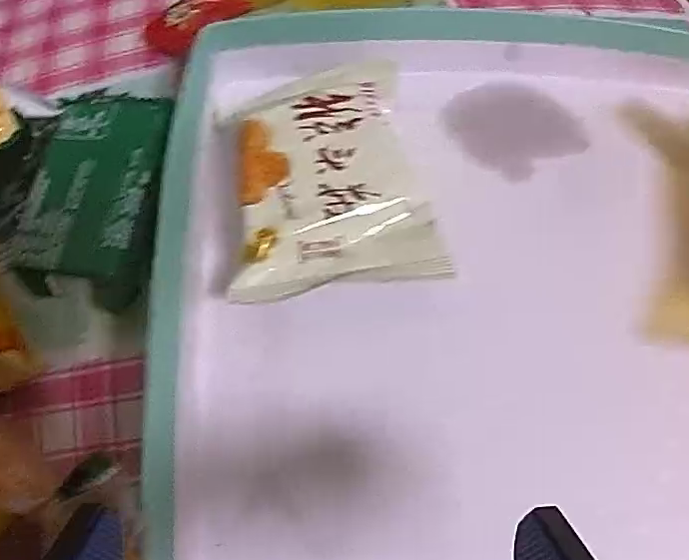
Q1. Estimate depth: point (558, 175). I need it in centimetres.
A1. 21.0 cm.

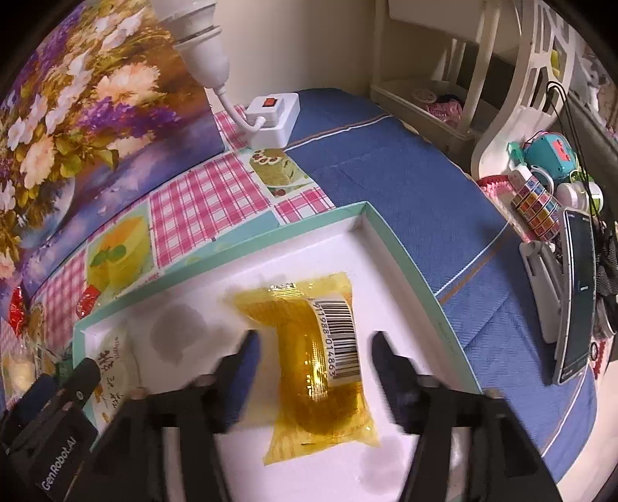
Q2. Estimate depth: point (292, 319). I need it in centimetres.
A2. 12.3 cm.

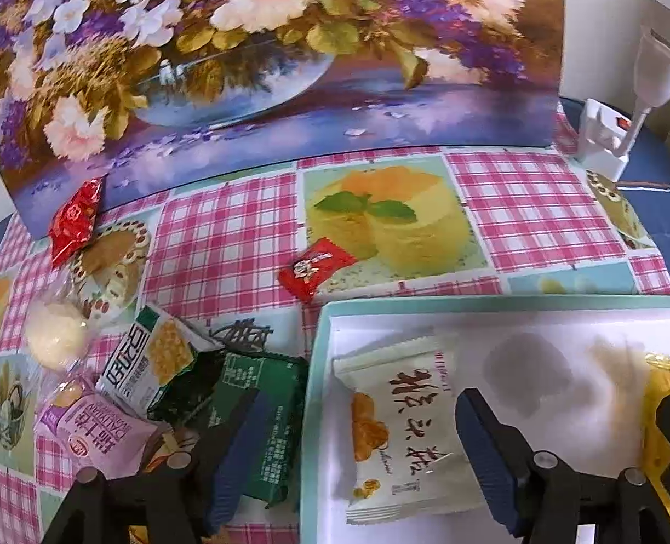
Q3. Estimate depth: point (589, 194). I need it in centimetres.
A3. 22.7 cm.

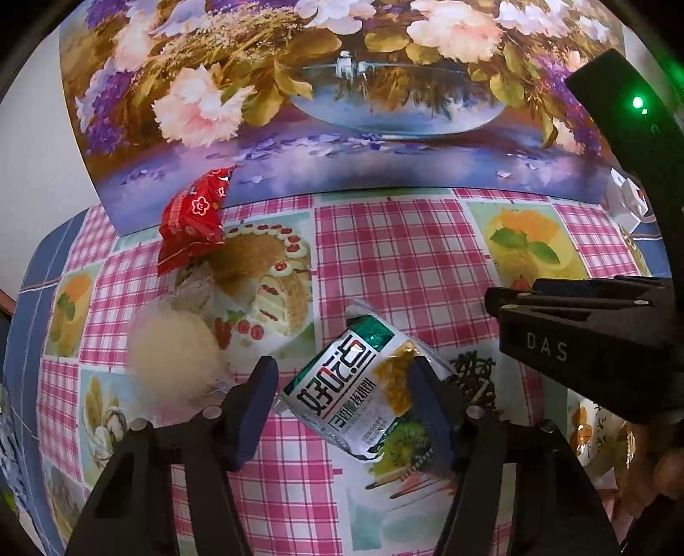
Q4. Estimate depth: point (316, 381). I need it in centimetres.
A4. 11.9 cm.

